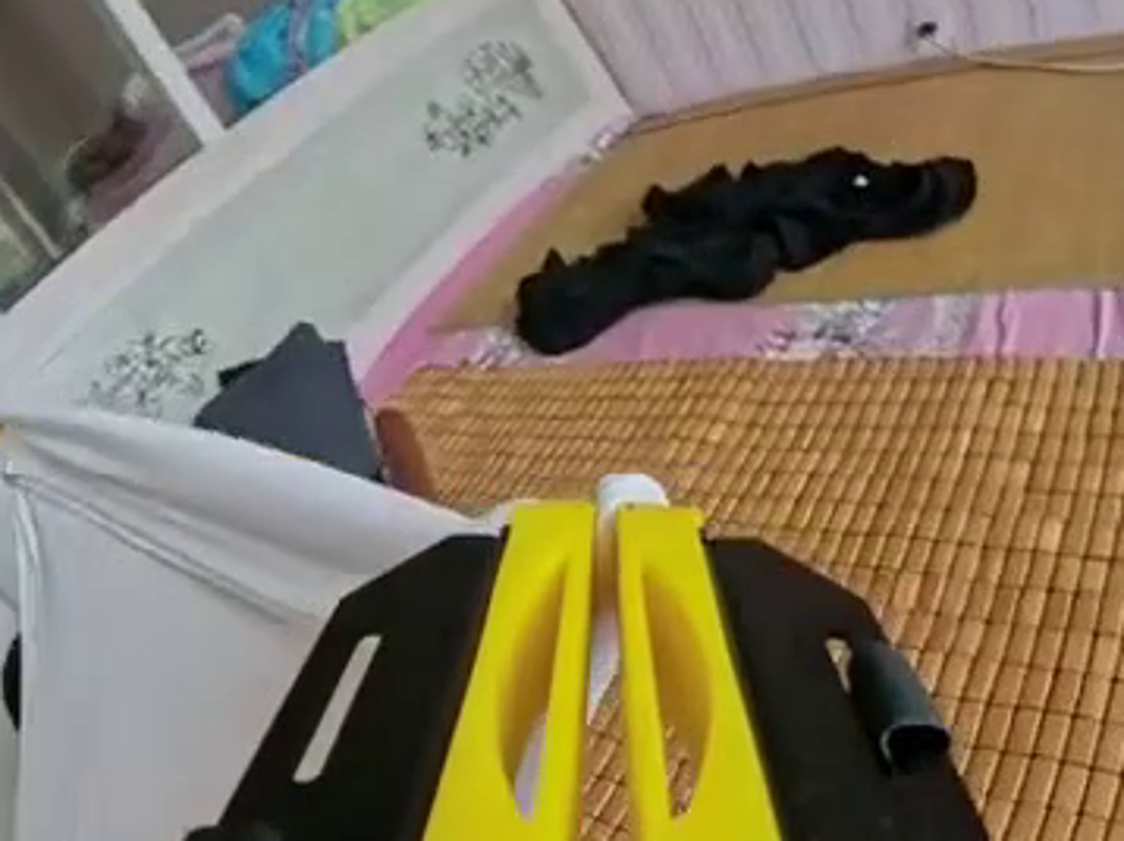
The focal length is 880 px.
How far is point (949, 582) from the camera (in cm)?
68.9
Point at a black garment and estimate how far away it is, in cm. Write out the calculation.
Pixel: (720, 240)
Edges: (516, 309), (949, 157)
Span in the image = √((949 − 516)² + (309 − 157)²) = 459 px
Real span ≈ 67.9 cm
Depth = focal length × real span / span in the image = 880 × 67.9 / 459 = 130.2 cm
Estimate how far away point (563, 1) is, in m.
1.845
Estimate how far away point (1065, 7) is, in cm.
132.6
